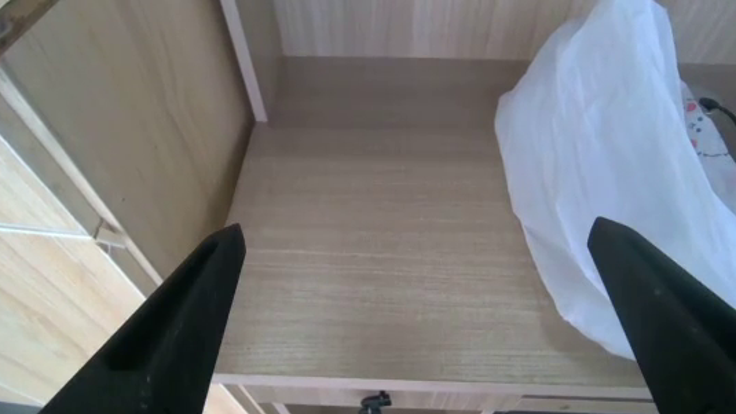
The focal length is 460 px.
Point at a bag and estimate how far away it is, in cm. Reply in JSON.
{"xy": [621, 179], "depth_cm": 35.2}
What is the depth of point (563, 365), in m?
0.395
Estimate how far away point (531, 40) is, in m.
0.619
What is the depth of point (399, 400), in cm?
47.8
